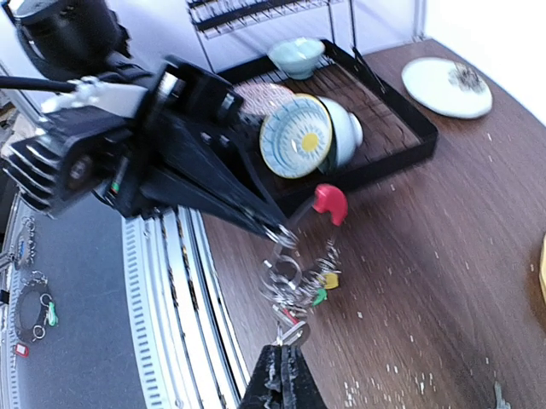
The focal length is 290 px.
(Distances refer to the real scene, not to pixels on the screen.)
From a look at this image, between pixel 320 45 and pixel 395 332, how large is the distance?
54.7 cm

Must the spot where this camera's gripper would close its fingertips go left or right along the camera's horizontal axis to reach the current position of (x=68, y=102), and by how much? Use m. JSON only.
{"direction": "left", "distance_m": 0.084}

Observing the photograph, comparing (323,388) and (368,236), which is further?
(368,236)

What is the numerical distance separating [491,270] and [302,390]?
0.38m

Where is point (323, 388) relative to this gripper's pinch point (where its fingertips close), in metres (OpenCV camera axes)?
(0.053, 0.161, 0.194)

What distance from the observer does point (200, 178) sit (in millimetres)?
145

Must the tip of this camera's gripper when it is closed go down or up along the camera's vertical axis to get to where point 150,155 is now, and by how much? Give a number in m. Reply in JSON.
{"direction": "up", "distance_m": 0.080}

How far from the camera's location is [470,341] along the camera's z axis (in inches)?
10.70

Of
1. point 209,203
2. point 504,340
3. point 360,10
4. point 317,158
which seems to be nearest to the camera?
point 209,203

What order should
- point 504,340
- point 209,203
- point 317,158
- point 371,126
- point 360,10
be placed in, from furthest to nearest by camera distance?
1. point 360,10
2. point 371,126
3. point 317,158
4. point 504,340
5. point 209,203

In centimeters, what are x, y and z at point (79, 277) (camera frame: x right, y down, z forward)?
(-35.8, 13.7, 43.1)

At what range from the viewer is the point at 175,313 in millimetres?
369

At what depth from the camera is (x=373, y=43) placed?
67.7cm

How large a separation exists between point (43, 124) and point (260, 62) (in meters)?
0.61

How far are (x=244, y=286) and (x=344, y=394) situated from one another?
0.19 m

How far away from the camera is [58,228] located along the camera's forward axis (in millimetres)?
508

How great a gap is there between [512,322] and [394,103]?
39.2cm

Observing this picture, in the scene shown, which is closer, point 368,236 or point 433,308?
point 433,308

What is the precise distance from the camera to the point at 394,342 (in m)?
0.30

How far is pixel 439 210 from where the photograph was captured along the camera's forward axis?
37.4 centimetres

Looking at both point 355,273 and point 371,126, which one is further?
point 371,126

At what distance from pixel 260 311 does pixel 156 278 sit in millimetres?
171

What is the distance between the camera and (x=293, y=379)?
0.07 meters

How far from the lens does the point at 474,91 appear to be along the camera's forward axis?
47.8 centimetres

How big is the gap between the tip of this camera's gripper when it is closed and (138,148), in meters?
0.13

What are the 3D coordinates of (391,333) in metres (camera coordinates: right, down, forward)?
(0.137, 0.158, 0.304)

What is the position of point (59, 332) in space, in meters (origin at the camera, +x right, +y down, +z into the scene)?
(-0.384, 0.231, 0.375)
